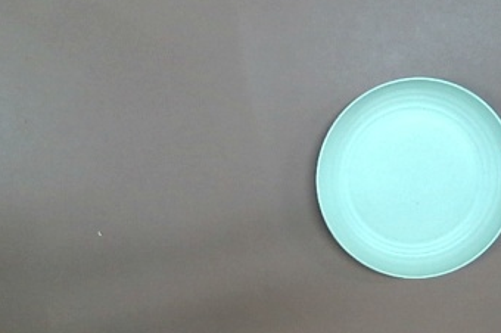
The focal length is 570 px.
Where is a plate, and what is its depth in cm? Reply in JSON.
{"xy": [417, 161], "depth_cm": 65.0}
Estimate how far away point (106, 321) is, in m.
0.689
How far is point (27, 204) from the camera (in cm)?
66.9
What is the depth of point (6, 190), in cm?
66.7
